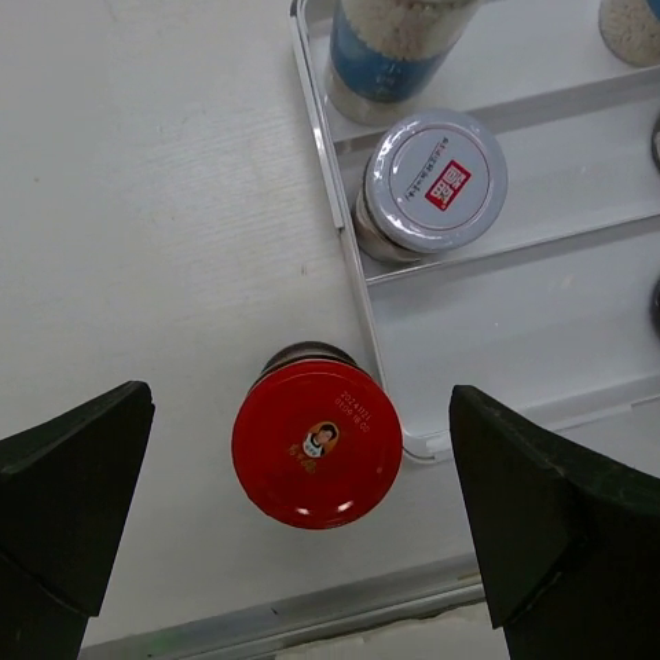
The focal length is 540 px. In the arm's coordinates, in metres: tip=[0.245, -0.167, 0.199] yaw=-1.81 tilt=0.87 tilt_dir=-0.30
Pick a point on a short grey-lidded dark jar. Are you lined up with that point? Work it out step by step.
Short grey-lidded dark jar: pixel (433, 180)
Spot straight below the gripper: (293, 377)
Gap right in the picture ≈ 0.060 m
Gap up in the picture ≈ 0.082 m
Picture right, in the arm's axes = (cos(yaw), sin(yaw)) = (cos(-1.81), sin(-1.81)) = (-0.237, -0.972)
Picture up, in the arm's axes = (-sin(yaw), cos(yaw)) = (0.972, -0.237)
Move = gap right × picture right + gap up × picture up = 0.060 × (-0.237, -0.972) + 0.082 × (0.972, -0.237) = (0.065, -0.078) m
New position = tip + move = (0.245, -0.167) + (0.065, -0.078) = (0.310, -0.245) m
Length of the move = √(0.065² + (-0.078)²) = 0.102 m
Lined up (within 0.02 m)? 0.102 ≥ 0.02, so no
